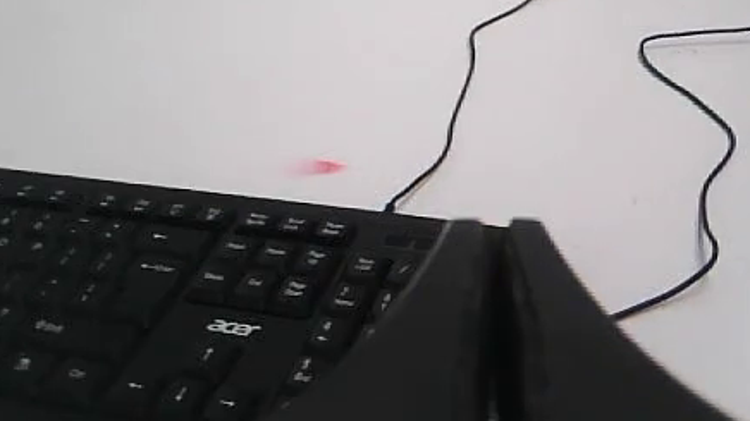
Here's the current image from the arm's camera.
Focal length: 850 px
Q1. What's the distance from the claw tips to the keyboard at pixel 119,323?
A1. ~27.2 cm

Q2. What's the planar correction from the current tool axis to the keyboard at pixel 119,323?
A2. left 14.5 cm / down 13.4 cm

